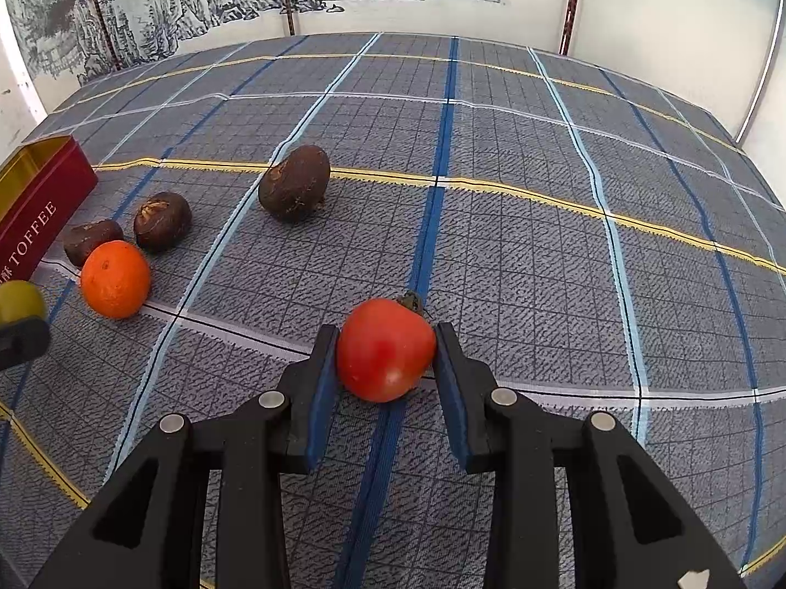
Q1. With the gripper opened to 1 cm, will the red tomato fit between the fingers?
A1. No

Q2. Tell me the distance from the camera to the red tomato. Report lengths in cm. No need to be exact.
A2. 10 cm

